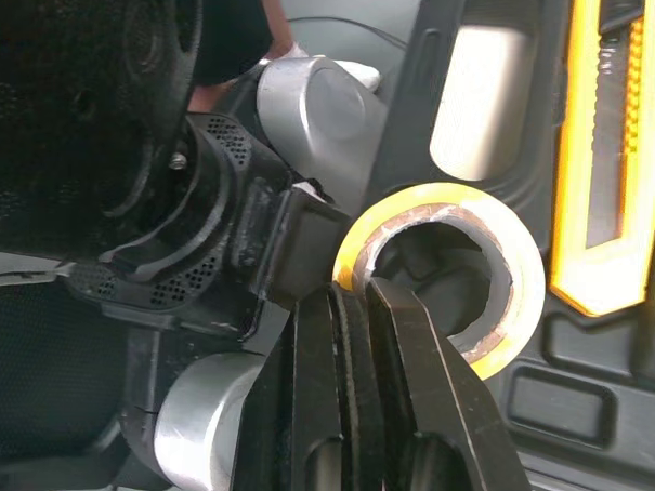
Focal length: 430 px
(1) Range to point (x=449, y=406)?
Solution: 2.4 in
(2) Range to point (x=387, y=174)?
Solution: 5.0 in
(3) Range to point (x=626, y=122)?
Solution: 5.1 in
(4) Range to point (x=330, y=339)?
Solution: 2.8 in
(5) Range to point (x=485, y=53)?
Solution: 6.1 in
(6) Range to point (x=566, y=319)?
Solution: 4.6 in
